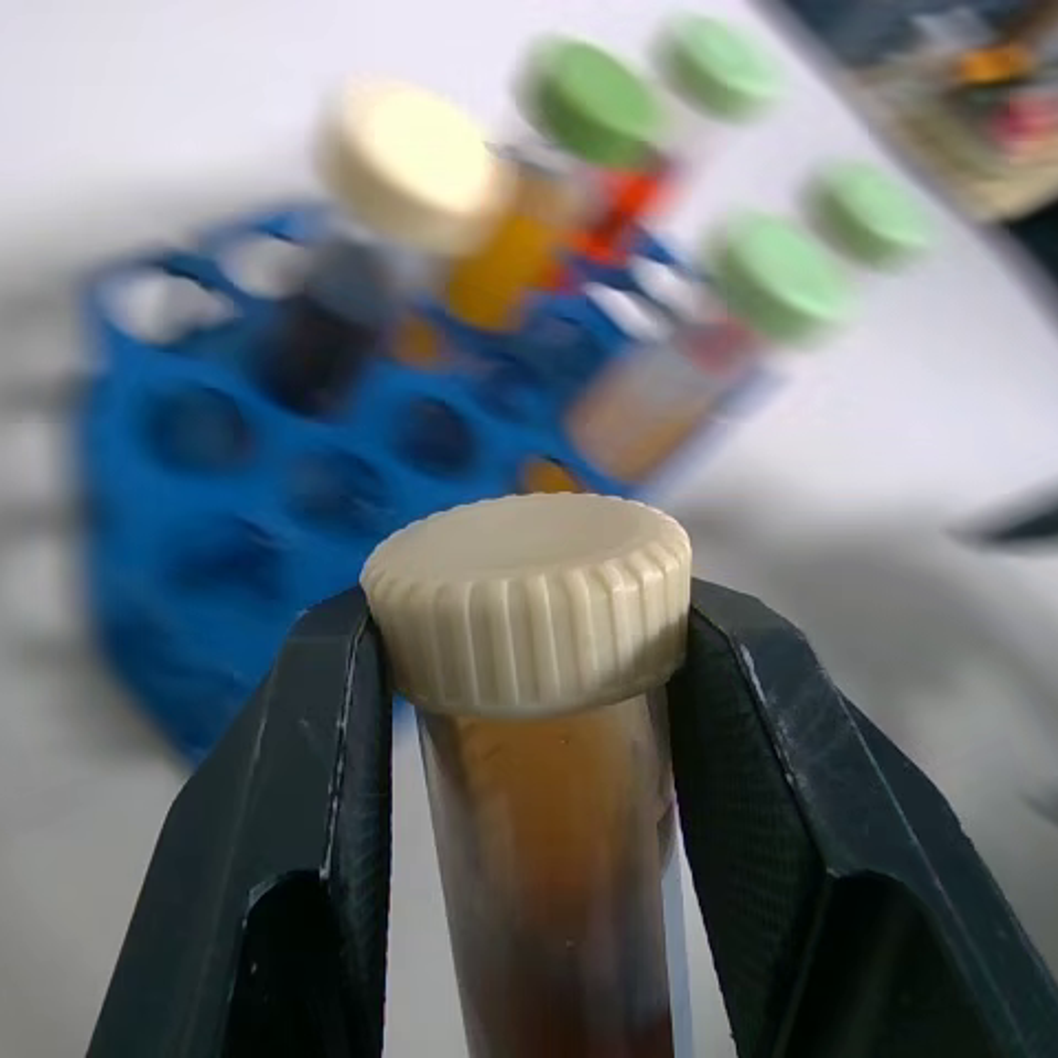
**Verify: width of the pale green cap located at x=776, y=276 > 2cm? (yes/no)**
Yes.

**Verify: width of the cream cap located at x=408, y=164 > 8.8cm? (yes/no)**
No.

